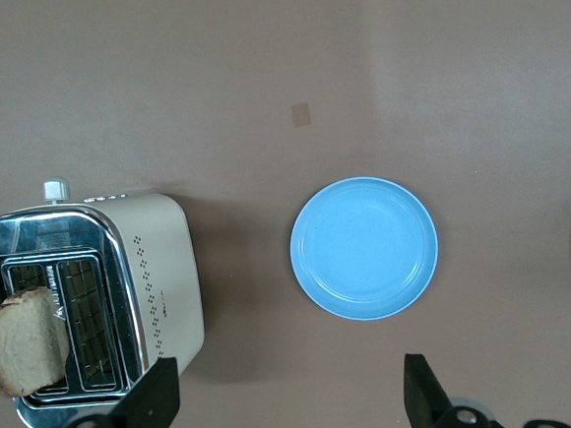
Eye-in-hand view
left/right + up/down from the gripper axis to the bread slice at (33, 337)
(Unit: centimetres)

The in-plane displacement from the gripper axis to the bread slice at (33, 337) amounts to 28 centimetres left and 8 centimetres down.

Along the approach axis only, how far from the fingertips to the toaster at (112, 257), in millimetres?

The forward offset of the toaster at (112, 257) from the gripper's fingertips along the approach axis is 210 millimetres.

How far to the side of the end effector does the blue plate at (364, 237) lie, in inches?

For the fingers to line up with the blue plate at (364, 237), the hand should shift 3 inches right.

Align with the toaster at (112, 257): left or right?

The toaster at (112, 257) is positioned to the gripper's left.

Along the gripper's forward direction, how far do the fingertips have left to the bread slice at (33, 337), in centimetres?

The approach depth from the fingertips to the bread slice at (33, 337) is about 21 centimetres.

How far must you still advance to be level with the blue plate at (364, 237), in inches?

The axial distance from the jaws to the blue plate at (364, 237) is 14 inches.

